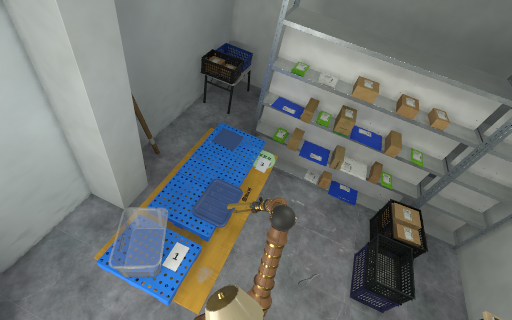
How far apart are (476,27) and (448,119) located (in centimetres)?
178.9

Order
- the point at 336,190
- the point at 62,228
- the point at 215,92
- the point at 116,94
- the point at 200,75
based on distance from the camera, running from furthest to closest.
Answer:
the point at 215,92, the point at 200,75, the point at 336,190, the point at 62,228, the point at 116,94

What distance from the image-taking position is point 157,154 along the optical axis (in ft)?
10.966

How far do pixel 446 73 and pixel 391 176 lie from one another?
1332 mm

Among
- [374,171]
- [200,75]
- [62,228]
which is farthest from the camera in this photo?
[200,75]

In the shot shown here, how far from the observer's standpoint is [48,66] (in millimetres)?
1671

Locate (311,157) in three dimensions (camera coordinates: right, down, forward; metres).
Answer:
(0.662, -0.030, 3.083)

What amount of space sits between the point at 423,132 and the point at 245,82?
3191 mm

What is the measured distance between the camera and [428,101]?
2496 mm

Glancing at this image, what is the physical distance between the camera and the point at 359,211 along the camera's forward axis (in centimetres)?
336.3

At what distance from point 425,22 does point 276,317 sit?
3917mm

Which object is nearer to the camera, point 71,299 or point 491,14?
point 71,299

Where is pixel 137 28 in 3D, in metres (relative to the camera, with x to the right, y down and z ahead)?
(-1.122, -1.246, 2.449)

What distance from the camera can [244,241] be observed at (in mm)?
2781

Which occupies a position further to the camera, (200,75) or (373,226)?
(200,75)

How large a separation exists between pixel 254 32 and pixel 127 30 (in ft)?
7.924

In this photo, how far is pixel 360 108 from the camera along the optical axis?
278.8 cm

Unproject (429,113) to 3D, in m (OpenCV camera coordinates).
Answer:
(1.682, -0.451, 2.506)

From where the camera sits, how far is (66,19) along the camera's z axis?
1.392 metres

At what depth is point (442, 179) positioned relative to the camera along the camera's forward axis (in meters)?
2.695

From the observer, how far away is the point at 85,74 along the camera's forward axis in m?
1.638

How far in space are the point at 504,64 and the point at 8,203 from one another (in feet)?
17.961
